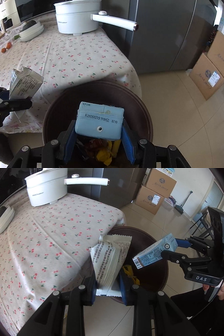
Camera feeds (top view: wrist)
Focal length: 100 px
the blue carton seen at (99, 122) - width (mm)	48
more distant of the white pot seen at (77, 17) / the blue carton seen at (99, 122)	white pot
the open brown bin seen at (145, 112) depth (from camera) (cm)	23.1
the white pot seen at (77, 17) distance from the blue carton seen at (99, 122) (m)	0.445
